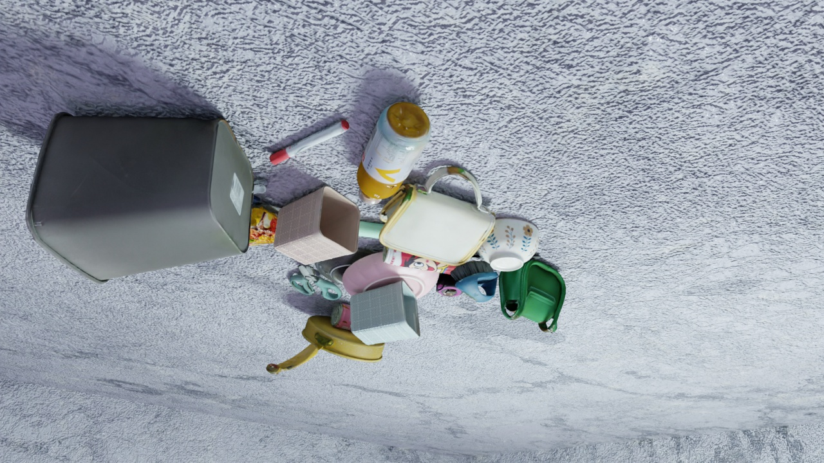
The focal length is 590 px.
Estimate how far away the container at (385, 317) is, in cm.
111.7
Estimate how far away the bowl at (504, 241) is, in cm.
100.9
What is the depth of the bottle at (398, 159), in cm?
79.1
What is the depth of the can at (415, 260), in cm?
105.7
